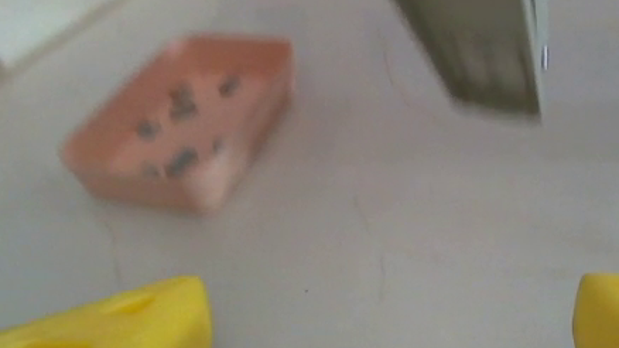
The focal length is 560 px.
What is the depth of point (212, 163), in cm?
38.4
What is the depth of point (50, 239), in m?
0.40
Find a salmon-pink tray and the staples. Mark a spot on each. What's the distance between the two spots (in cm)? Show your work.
Salmon-pink tray: at (249, 62), depth ≈ 52.4 cm
Staples: at (184, 161), depth ≈ 44.7 cm
Gap across the image ≈ 9.1 cm
Depth gap = 52.4 - 44.7 = 7.7 cm
Distance = √(gap across the image² + depth gap²) = √(9.1² + 7.7²) = 11.9 cm
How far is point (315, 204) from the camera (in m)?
0.40
